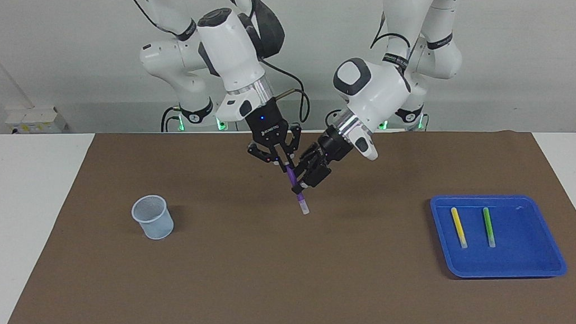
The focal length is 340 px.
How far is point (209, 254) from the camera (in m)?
0.962
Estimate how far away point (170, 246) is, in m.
0.970
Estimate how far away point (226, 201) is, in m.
1.067
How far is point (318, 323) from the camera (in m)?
0.859
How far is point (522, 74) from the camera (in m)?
1.836
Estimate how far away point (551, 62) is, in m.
1.774
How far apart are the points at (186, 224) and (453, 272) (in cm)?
76.8
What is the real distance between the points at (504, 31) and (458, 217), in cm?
114.5
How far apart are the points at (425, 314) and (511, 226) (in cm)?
40.6
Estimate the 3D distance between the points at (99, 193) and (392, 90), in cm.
92.1
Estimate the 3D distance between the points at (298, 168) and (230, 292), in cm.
37.1
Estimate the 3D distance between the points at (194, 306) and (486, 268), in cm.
78.6
